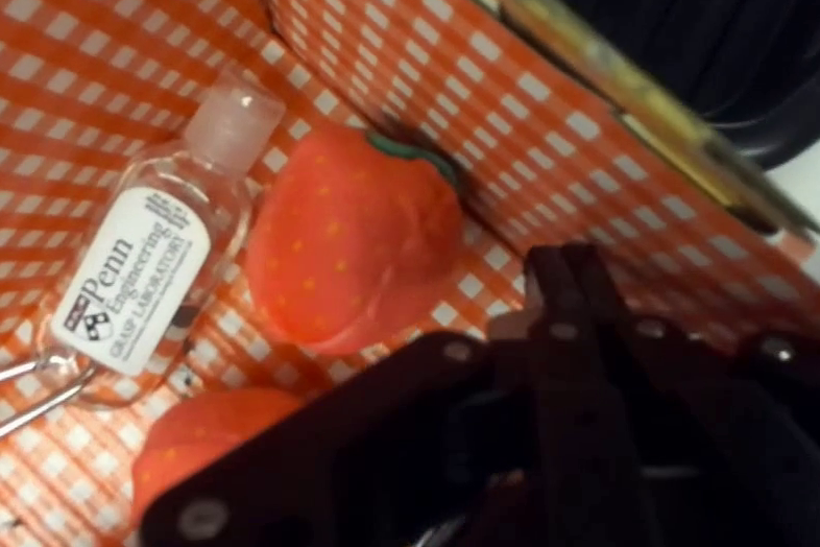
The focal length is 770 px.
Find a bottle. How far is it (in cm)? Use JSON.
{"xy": [171, 227], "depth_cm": 20.0}
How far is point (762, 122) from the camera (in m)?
0.19
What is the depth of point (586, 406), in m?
0.10
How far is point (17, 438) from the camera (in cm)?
22.5
